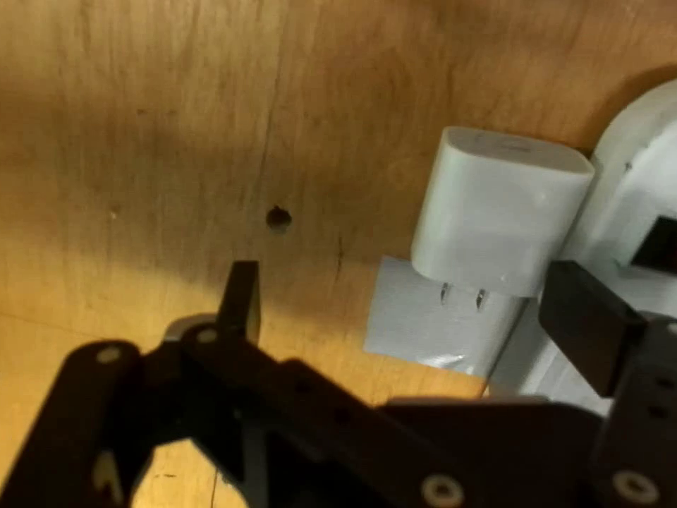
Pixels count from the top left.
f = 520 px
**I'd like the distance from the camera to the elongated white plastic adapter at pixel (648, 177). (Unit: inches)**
The depth is 5.5 in.

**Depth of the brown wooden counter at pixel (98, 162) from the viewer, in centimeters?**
19.0 cm.

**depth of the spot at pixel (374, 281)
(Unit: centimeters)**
Depth: 20.3 cm.

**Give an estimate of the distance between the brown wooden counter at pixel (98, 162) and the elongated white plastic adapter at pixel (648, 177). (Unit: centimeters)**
Around 17.9 cm, point to point.

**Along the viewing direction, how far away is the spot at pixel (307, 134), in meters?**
Its depth is about 0.177 m.

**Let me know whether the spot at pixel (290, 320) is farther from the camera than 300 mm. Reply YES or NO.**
NO

